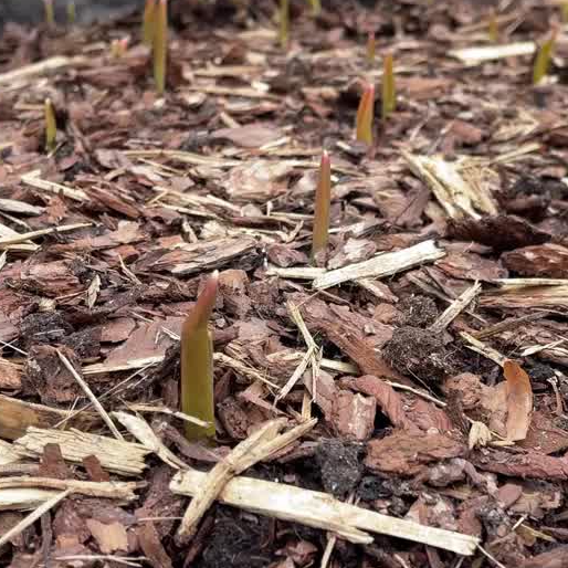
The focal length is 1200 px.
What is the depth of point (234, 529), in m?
0.377
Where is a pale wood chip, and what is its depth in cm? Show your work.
Pixel: (322, 513)
Opposite edges: (171, 479), (477, 547)
Size in pixels = √((477 − 171)² + (547 − 479)²) = 313 px
Physical size ≈ 9.9 cm
Distance from the camera = focal length × physical size ÷ size in pixels = 1200 × 9.9 ÷ 313 = 38.0 cm
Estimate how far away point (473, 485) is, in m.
0.401
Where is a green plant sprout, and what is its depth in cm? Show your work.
Pixel: (199, 363)
Opposite edges: (195, 440), (204, 279)
Size in pixels = √((204 − 195)² + (440 − 279)²) = 161 px
Physical size ≈ 5.2 cm
Distance from the camera = focal length × physical size ÷ size in pixels = 1200 × 5.2 ÷ 161 = 38.8 cm
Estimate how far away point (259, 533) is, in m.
0.378
